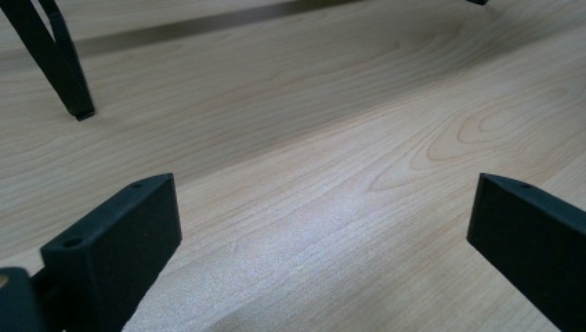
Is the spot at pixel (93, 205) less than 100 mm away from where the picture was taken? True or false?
False
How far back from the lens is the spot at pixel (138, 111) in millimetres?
261 mm
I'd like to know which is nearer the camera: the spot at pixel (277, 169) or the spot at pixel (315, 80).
The spot at pixel (277, 169)
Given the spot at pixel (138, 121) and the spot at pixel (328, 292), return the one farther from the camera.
The spot at pixel (138, 121)
